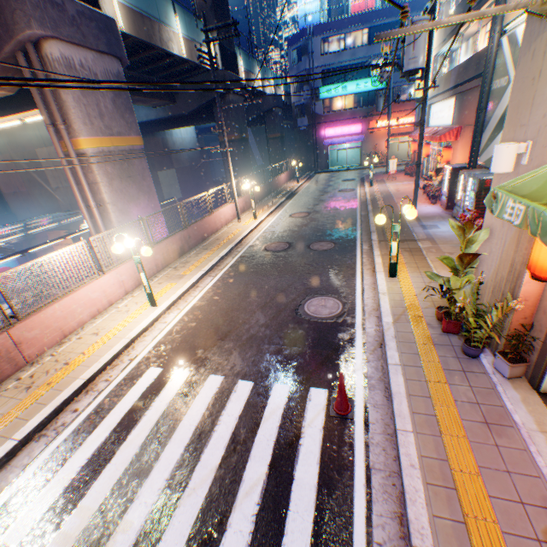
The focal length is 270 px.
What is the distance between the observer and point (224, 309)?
8.29 metres

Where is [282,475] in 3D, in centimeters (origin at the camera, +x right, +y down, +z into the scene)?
(13, 293, 397)

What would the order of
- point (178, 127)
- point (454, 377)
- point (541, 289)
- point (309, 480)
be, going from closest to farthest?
point (309, 480) → point (541, 289) → point (454, 377) → point (178, 127)

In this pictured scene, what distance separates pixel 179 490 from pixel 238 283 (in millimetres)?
6470

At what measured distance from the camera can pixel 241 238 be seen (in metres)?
14.0

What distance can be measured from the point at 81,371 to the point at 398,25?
1652 inches

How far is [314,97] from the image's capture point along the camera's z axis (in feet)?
112

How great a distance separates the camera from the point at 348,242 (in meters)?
12.2

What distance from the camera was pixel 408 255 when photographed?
9719 mm

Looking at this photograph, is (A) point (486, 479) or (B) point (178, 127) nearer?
(A) point (486, 479)

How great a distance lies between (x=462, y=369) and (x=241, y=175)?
2147cm

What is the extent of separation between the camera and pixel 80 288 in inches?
314

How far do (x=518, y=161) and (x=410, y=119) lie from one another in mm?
35356

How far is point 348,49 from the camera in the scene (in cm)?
3203

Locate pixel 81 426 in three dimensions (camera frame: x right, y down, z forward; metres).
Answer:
(-3.61, 2.87, 5.15)

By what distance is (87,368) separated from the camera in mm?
6277

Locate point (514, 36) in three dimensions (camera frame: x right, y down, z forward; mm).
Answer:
(8042, -7900, 9109)

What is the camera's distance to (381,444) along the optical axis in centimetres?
417

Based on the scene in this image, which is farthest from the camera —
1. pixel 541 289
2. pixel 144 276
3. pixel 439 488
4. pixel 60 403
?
pixel 144 276

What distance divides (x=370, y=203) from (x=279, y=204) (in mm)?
6695

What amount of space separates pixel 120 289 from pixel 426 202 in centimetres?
1616

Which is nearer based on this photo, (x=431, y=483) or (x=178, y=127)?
(x=431, y=483)

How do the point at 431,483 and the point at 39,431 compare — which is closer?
the point at 431,483
